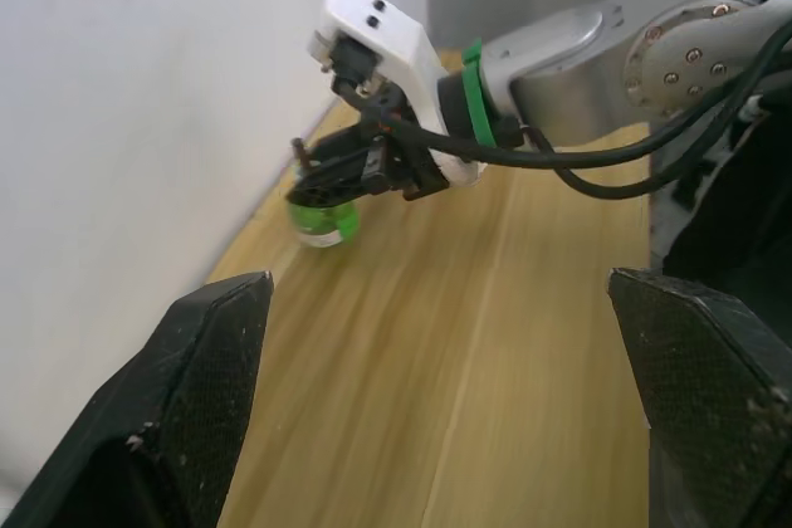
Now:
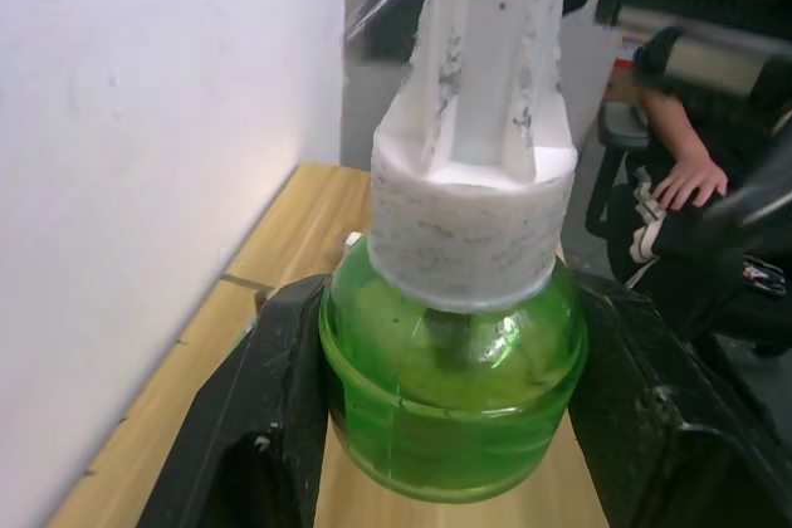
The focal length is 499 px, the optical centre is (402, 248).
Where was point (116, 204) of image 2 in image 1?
[181, 87]
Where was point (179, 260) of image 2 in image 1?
[250, 142]
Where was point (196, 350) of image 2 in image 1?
[271, 222]
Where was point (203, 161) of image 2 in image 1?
[265, 45]
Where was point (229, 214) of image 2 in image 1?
[299, 98]
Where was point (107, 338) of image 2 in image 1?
[188, 208]
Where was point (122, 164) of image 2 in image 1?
[182, 48]
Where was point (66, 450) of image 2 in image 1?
[164, 296]
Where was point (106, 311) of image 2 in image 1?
[184, 184]
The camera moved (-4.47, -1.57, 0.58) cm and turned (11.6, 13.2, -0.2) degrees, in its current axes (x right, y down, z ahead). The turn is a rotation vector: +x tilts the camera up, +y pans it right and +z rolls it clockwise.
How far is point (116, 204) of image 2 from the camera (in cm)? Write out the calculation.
Match in image 1: (181, 87)
Lens distortion: small
Without the rotation = (181, 87) rotated by (-11.6, -13.2, 0.2) degrees = (40, 178)
Shift in x = 40 − 116 = -76 px
Pixels from centre = 40 − 402 = -362 px
Depth = (focal length × move right − pixels from centre × move ahead) / shift = (499 × (-4.47) − (-362) × 0.58) / (-76) = (-2230.53 − (-209.96)) / (-76) = -2020.57 / (-76) = 26.6 cm
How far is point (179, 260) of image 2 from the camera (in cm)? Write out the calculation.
Match in image 1: (250, 142)
Lens distortion: small
Without the rotation = (250, 142) rotated by (-11.6, -13.2, 0.2) degrees = (118, 239)
Shift in x = 118 − 179 = -61 px
Pixels from centre = 118 − 402 = -284 px
Depth = (focal length × move right − pixels from centre × move ahead) / shift = (499 × (-4.47) − (-284) × 0.58) / (-61) = (-2230.53 − (-164.72)) / (-61) = -2065.81 / (-61) = 33.9 cm
